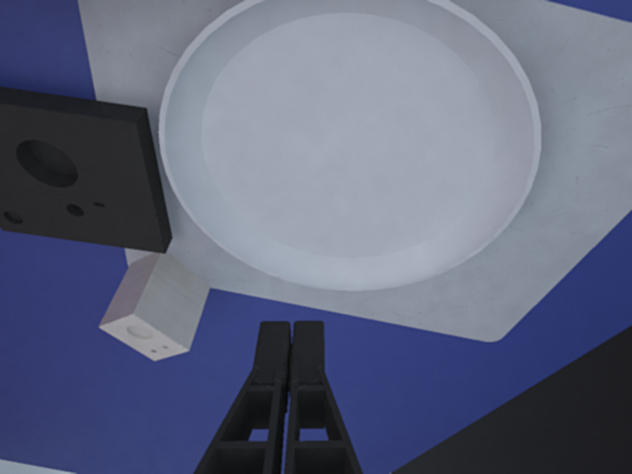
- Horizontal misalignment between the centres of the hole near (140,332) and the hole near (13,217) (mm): 123
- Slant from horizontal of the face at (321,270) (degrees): 39
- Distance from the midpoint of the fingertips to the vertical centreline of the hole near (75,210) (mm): 216
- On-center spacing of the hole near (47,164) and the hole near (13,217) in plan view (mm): 77
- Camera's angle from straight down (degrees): 47
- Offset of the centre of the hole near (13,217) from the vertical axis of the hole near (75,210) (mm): 57
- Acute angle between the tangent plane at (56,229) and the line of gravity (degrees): 90
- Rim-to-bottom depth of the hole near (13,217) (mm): 5
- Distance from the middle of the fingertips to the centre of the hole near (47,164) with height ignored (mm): 202
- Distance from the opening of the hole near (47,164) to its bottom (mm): 15
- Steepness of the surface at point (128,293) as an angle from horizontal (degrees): 90
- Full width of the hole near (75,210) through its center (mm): 13
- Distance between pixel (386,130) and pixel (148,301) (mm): 227
